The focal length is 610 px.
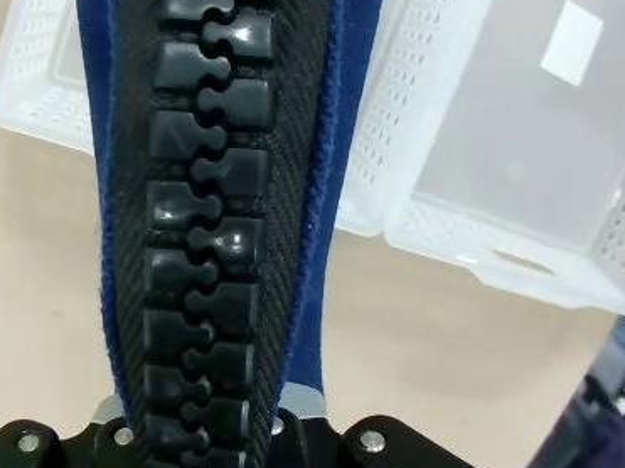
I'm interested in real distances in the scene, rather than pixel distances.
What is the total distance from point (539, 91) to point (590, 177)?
6.6 centimetres

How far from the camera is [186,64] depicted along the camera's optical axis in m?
0.06

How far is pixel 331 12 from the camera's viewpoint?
7.0 cm

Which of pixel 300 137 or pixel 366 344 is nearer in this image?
pixel 300 137

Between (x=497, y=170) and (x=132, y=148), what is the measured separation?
13.45 inches

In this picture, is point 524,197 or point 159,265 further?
point 524,197

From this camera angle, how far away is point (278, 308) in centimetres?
7.1

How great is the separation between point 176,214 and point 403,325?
358 millimetres

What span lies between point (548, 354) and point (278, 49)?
40.0 centimetres

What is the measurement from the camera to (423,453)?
99mm

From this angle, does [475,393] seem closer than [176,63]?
No

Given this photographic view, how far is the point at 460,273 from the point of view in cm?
39.5

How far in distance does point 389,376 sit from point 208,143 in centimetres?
37.9

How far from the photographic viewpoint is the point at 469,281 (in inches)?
15.61

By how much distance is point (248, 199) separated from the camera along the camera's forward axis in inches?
2.53

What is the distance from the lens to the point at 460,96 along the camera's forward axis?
0.36m

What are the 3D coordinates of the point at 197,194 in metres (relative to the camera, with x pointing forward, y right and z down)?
(0.063, -0.012, -0.004)

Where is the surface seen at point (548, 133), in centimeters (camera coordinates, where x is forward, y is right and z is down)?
(36.6, 14.9, -6.2)

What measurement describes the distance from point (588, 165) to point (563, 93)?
0.05 metres

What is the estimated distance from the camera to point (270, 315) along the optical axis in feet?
0.23

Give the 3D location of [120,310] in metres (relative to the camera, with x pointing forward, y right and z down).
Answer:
(0.069, -0.022, 0.009)
